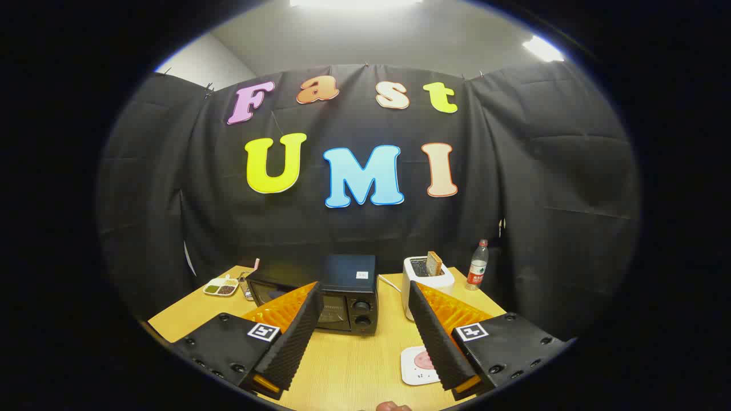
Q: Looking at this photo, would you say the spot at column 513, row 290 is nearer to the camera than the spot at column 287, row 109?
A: Yes.
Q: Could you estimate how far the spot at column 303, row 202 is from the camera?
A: Approximately 31.8 in.
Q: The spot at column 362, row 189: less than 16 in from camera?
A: No.
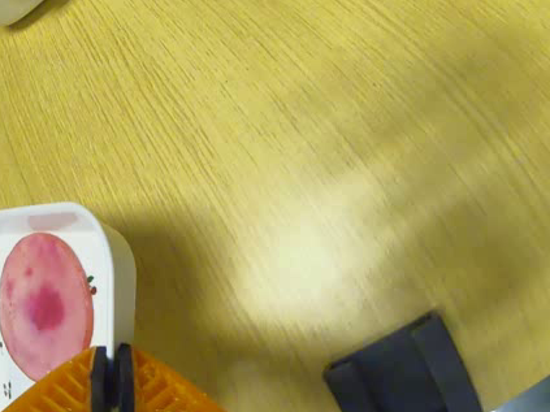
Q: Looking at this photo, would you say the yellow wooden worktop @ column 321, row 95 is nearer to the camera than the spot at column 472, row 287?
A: No.
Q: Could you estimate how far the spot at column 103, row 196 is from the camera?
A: Approximately 9.1 in.
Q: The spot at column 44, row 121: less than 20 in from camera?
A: Yes.
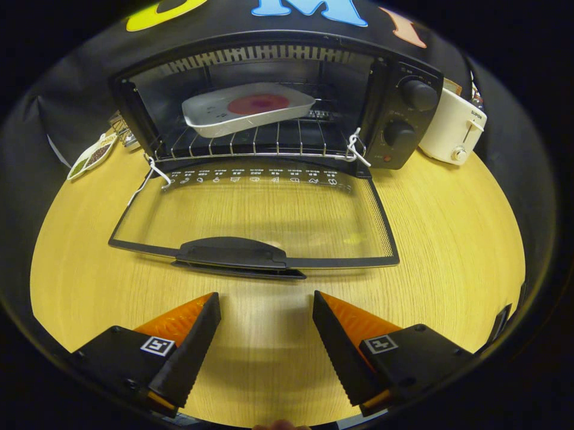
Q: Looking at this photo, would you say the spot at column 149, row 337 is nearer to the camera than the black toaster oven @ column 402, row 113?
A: Yes.
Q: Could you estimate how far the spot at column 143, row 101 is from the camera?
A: Approximately 5.5 in.
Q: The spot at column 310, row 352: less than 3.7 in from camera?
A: No.
